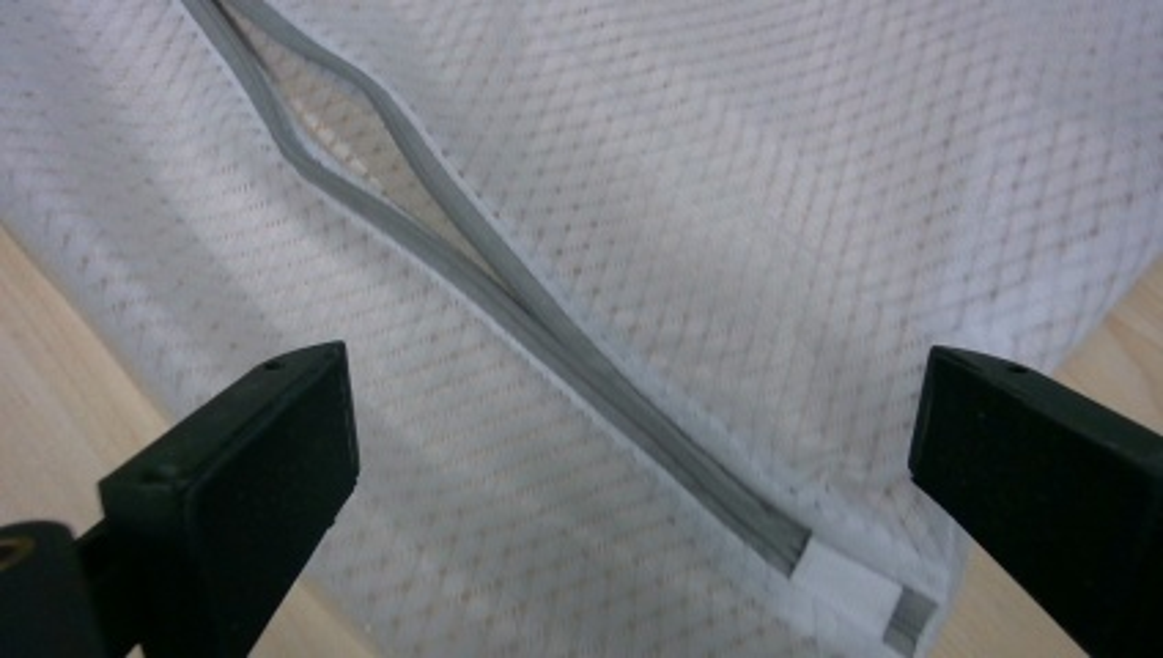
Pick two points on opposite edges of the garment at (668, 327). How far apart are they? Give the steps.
Actual size ≈ 26.1 cm
Endpoints: (97, 327), (1087, 327)
Size in pixels = 1087 − 97 = 990 px
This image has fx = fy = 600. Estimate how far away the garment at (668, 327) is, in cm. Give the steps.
Depth = focal length × actual size / size in pixels = 600 × 26.1 / 990 = 15.8 cm
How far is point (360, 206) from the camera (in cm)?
16.4
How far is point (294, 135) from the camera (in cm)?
16.8
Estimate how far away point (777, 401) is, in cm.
15.7
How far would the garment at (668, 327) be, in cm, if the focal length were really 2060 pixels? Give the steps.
Depth = focal length × actual size / size in pixels = 2060 × 26.1 / 990 = 54.3 cm
